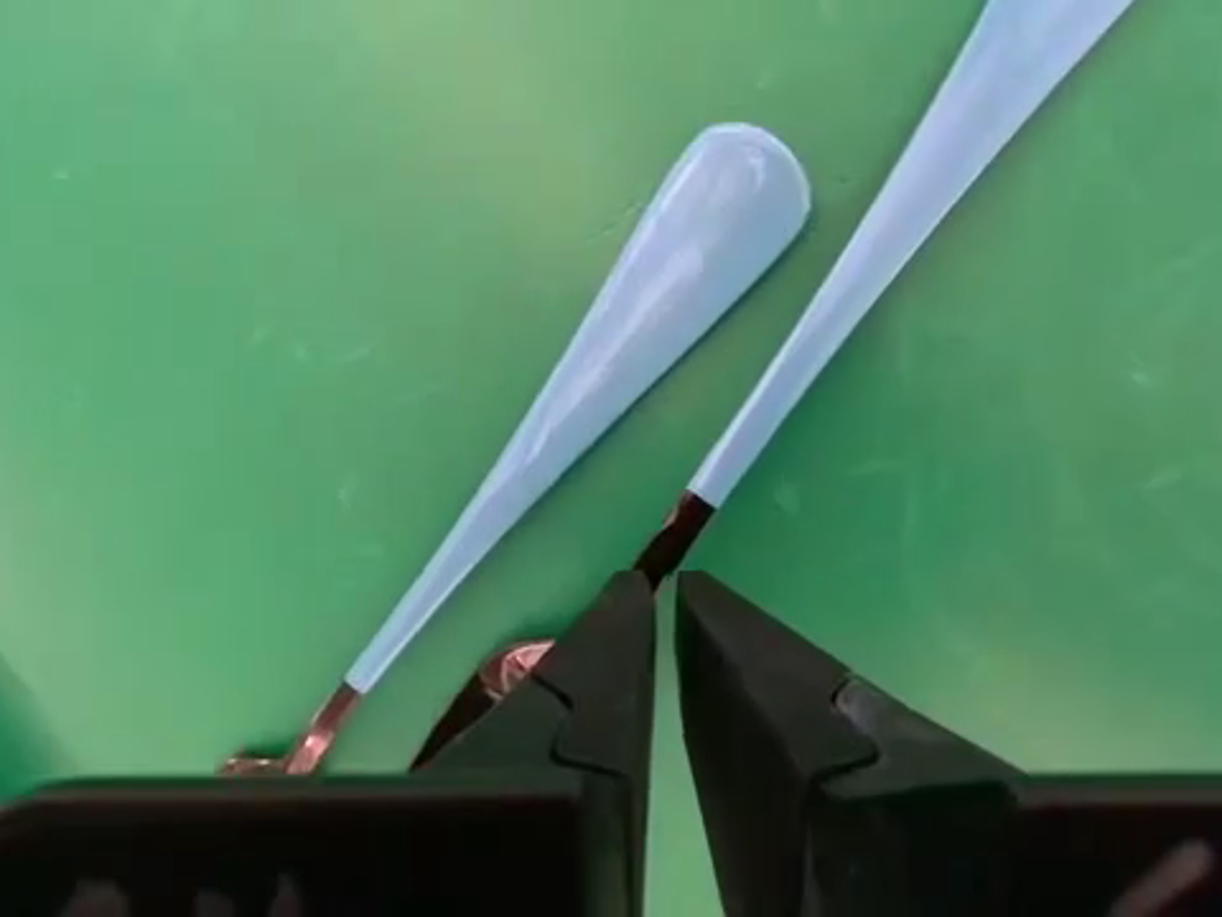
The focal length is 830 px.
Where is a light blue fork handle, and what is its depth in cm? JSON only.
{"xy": [724, 215], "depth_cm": 10.0}
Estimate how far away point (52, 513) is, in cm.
13.5
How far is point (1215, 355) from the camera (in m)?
0.094
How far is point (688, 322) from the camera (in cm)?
10.5
